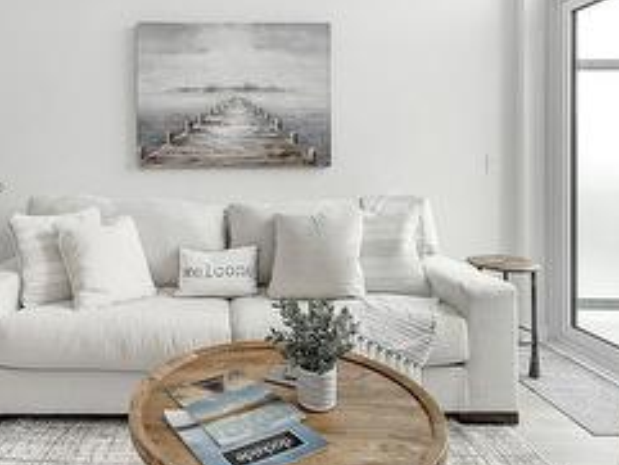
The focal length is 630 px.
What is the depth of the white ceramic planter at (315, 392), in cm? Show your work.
Opposite edges: (315, 371), (315, 412)
Actual span: about 11.4 cm
Span in the image = 412 - 371 = 41 px
Distance from the camera = focal length * actual span / span in the image = 630 * 11.4 / 41 = 175.2 cm
